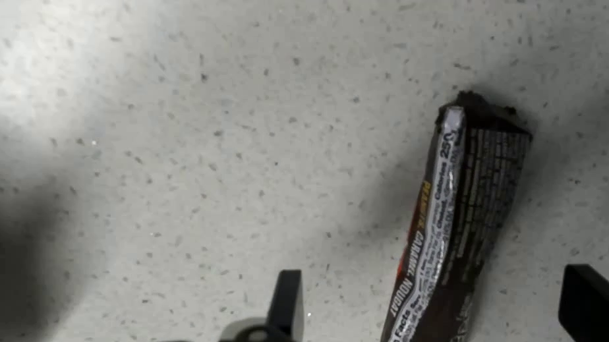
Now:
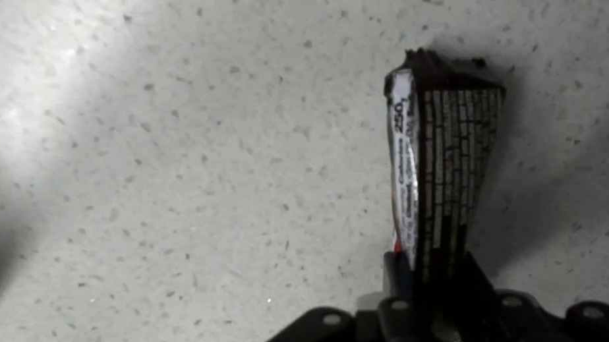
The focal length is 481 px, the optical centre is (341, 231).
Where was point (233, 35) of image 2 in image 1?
[293, 92]
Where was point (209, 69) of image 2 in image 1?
[271, 119]
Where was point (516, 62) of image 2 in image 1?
[529, 116]
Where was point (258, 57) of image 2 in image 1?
[313, 110]
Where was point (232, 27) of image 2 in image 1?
[292, 85]
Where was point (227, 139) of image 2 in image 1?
[282, 177]
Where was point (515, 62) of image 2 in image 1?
[528, 116]
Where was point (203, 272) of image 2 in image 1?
[253, 290]
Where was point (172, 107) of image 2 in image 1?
[236, 150]
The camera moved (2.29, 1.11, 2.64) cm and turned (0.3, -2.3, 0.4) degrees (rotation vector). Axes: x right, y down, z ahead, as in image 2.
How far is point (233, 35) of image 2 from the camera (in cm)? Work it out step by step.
Match in image 1: (293, 92)
Lens distortion: small
Corrected for the turn = (293, 92) rotated by (-0.3, 2.3, -0.4) degrees = (312, 95)
Shift in x = 312 - 233 = 79 px
Pixels from centre = 312 - 341 = -29 px
Depth = (focal length * move right - pixels from centre * move ahead) / shift = (481 * 2.29 - (-29) * 2.64) / 79 = (1101.49 - (-76.56)) / 79 = 1178.05 / 79 = 14.9 cm
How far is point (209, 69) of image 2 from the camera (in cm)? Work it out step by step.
Match in image 1: (271, 119)
Lens distortion: small
Corrected for the turn = (271, 119) rotated by (-0.3, 2.3, -0.4) degrees = (290, 123)
Shift in x = 290 - 209 = 81 px
Pixels from centre = 290 - 341 = -51 px
Depth = (focal length * move right - pixels from centre * move ahead) / shift = (481 * 2.29 - (-51) * 2.64) / 81 = (1101.49 - (-134.64)) / 81 = 1236.13 / 81 = 15.3 cm
